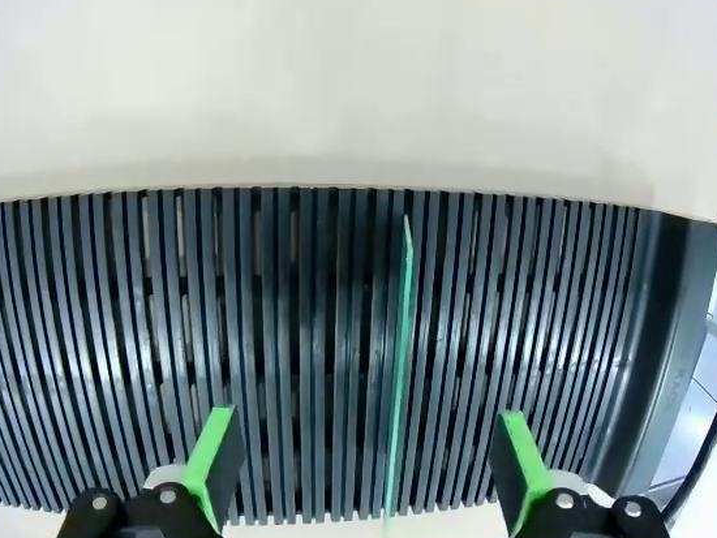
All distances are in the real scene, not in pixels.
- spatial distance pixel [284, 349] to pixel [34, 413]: 139 mm
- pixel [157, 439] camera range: 203 mm
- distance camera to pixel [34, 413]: 189 mm
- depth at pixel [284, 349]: 203 mm
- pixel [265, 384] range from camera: 206 mm
